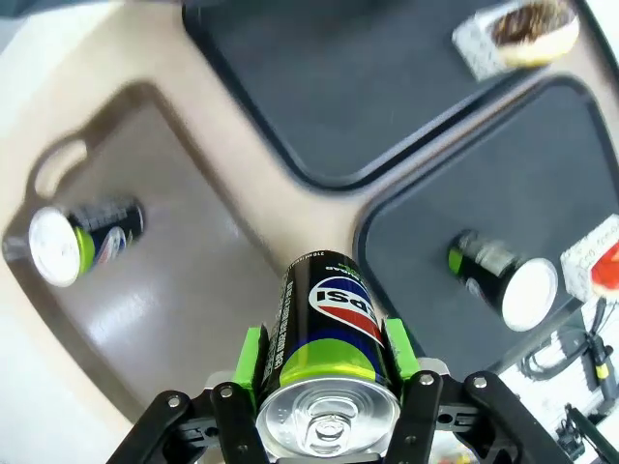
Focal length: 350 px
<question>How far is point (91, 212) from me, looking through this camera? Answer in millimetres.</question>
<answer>Roughly 232 millimetres</answer>
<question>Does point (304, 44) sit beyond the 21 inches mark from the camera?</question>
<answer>No</answer>
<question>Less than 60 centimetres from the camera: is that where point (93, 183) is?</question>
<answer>Yes</answer>
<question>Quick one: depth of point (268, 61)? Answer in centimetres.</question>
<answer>Roughly 28 centimetres</answer>
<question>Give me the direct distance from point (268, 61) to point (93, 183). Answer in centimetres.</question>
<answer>Roughly 21 centimetres</answer>
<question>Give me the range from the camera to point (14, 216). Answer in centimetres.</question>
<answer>Roughly 29 centimetres</answer>
